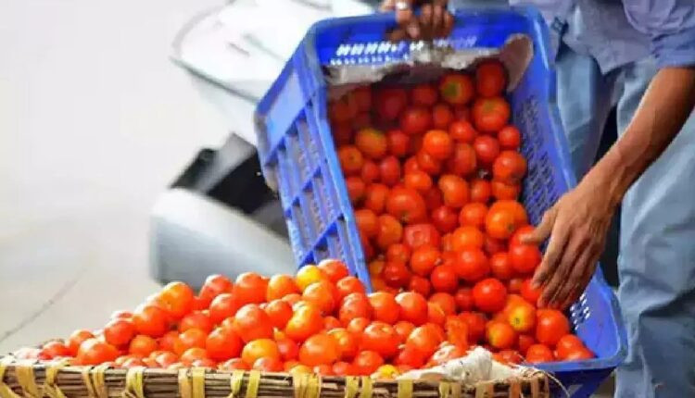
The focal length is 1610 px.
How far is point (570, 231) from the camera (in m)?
2.240
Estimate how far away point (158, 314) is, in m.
2.193
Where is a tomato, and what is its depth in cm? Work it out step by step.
Pixel: (95, 352)
Opposite edges: (77, 353), (118, 351)
Size in the image = sqrt((118 - 77)**2 + (353 - 351)**2) = 41 px
Actual size ~ 5.3 cm
Depth = focal length * actual size / size in the image = 1610 * 5.3 / 41 = 208.1 cm
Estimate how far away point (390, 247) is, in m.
2.612
